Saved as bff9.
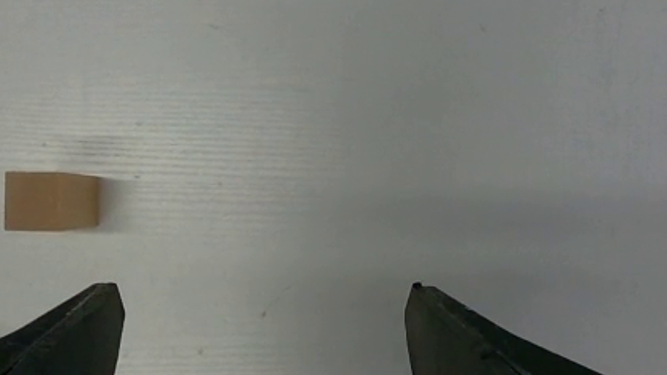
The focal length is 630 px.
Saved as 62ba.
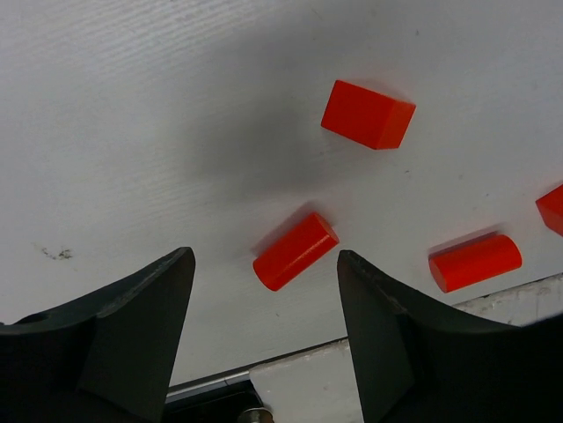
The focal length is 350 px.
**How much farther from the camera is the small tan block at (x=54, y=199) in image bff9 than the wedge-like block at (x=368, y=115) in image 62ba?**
8.6 cm.

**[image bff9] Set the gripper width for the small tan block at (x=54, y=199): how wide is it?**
2.5 cm.

